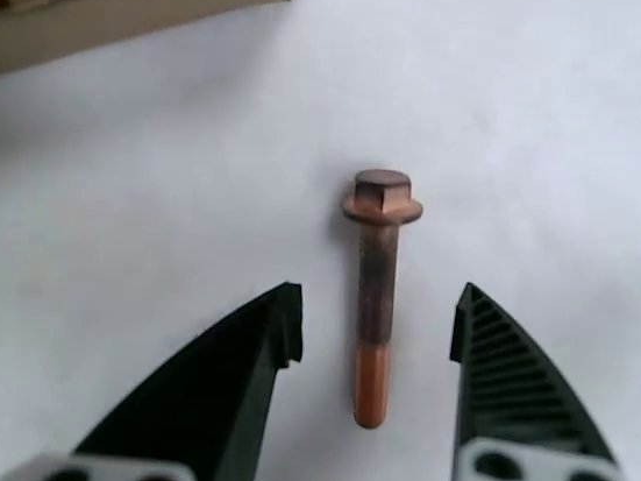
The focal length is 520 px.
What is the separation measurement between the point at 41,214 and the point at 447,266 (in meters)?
0.12

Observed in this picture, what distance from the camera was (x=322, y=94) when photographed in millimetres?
146

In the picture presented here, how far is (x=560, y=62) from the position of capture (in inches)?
5.68

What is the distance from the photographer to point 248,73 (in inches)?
5.69

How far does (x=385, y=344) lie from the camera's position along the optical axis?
0.516 ft

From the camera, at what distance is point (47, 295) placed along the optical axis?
0.16 m

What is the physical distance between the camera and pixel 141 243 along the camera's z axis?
156 millimetres

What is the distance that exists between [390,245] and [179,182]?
63 millimetres

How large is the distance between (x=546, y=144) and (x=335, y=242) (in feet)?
0.22

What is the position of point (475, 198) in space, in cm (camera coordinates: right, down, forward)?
(4.5, -1.2, 15.3)

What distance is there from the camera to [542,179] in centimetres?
15.2

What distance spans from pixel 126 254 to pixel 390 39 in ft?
0.32

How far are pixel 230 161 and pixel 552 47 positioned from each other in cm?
9.5

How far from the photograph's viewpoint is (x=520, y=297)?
16.1cm

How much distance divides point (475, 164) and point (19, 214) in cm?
13.3

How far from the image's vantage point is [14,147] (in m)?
0.15

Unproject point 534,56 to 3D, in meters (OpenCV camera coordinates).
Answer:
(0.059, -0.051, 0.144)

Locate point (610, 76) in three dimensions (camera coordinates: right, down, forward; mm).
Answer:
(81, -46, 145)

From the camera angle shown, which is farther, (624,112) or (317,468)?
(317,468)

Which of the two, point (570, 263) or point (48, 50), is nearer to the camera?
point (48, 50)
